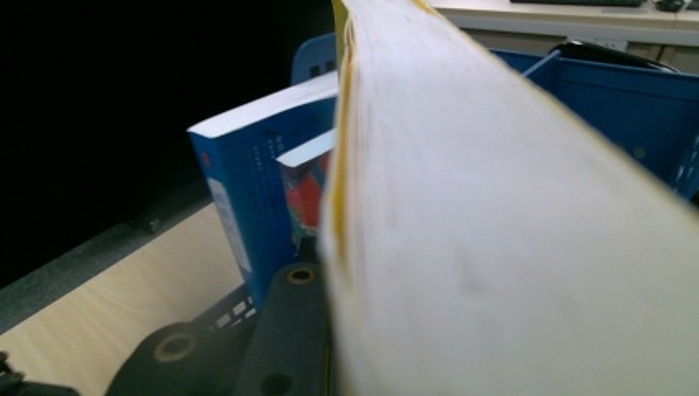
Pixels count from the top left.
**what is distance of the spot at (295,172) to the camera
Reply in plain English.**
About 18.8 centimeters from the camera.

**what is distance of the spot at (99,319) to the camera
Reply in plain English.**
About 40.9 centimeters from the camera.

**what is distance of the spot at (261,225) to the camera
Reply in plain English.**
About 26.9 centimeters from the camera.

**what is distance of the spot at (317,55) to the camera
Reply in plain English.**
About 29.6 centimeters from the camera.

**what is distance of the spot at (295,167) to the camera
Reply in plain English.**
About 18.6 centimeters from the camera.

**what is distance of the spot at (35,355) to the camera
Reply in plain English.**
About 37.8 centimeters from the camera.

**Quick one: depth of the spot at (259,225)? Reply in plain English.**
The depth is 26.8 centimeters.

